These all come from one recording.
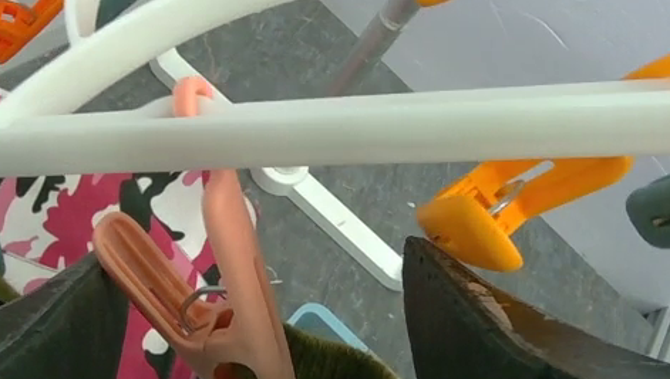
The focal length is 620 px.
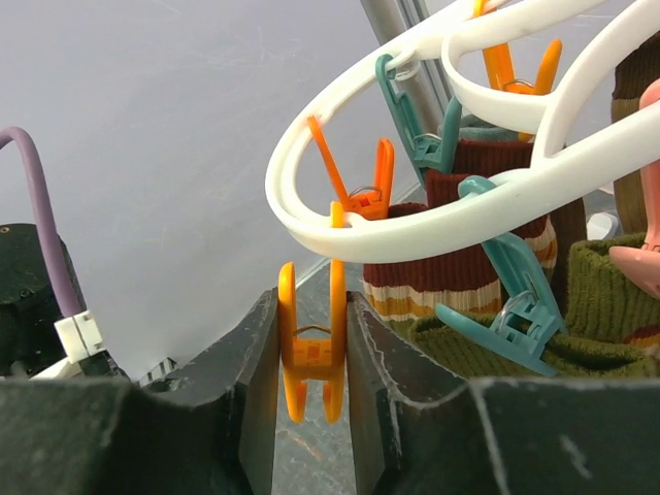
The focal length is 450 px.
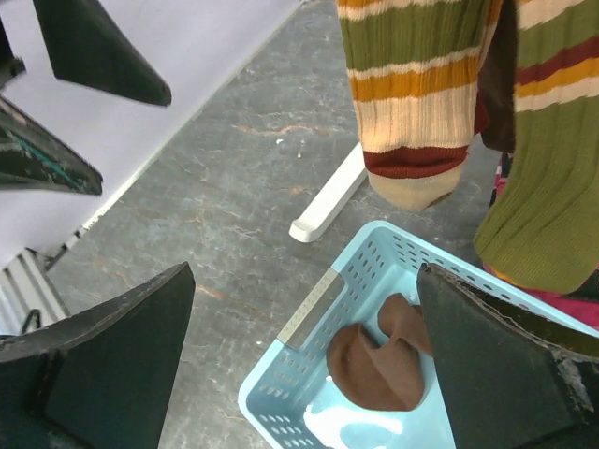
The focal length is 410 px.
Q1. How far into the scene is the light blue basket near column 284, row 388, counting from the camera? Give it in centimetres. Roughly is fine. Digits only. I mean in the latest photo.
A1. 38

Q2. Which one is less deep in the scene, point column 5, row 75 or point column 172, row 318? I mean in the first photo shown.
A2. point column 172, row 318

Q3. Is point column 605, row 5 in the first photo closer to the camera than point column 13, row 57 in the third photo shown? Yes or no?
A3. no

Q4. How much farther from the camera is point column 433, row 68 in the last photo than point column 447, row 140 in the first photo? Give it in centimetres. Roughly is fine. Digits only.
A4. 11

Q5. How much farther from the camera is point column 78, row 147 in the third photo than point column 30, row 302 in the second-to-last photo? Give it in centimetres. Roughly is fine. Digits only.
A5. 44

